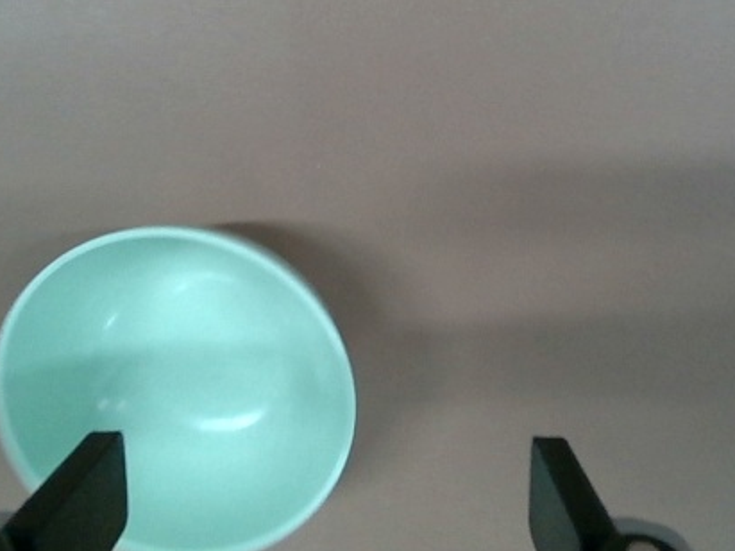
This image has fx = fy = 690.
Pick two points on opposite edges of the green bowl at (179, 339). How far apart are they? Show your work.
Actual size ≈ 13.5 cm
Edge pixels: (30, 284), (327, 496)
Apparent size = √((327 - 30)² + (496 - 284)²) = 365 px
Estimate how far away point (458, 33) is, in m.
0.275
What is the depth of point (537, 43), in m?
0.275
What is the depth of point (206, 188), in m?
0.290
